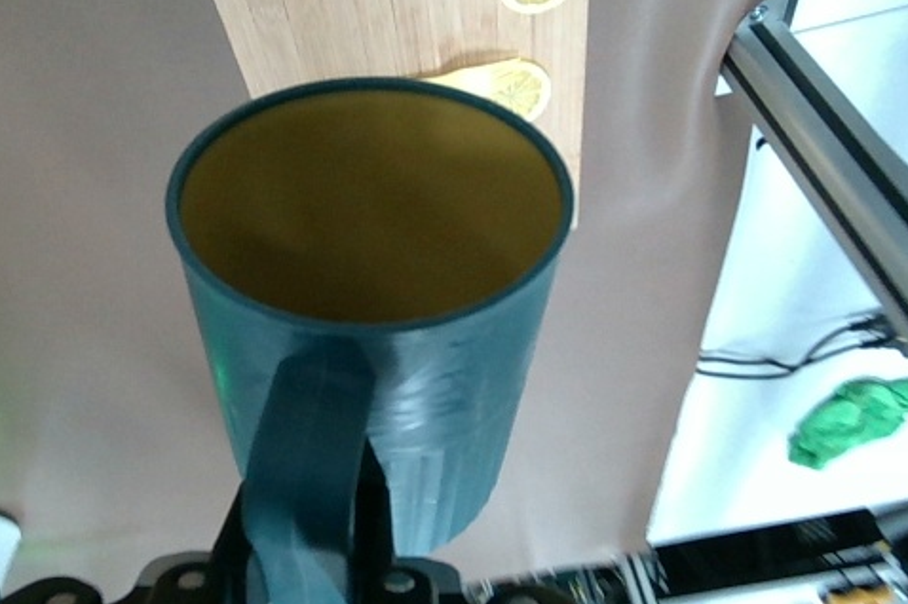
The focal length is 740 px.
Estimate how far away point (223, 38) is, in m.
0.496
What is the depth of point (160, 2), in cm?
47.1
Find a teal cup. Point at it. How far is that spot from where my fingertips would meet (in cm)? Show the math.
Where the fingertips would meet: at (313, 552), depth ≈ 16.4 cm
Teal cup: at (367, 228), depth ≈ 18.0 cm
Forward = object depth - fingertip depth = 18.0 - 16.4 = 1.6 cm
Right of the fingertips ≈ 1.2 cm
Down from the fingertips ≈ -7.3 cm
Straight-line distance = √(forward² + right² + down²) = √(1.6² + 1.2² + (-7.3)²) = 7.6 cm
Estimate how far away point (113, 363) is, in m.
0.769
